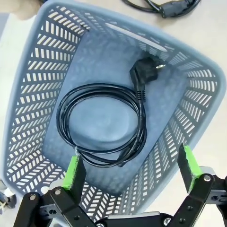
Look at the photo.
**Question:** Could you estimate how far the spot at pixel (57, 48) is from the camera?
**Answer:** 23.8 cm

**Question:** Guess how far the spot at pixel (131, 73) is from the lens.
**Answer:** 25.6 cm

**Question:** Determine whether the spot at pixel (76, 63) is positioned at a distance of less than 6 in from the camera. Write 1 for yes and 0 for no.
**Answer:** 0

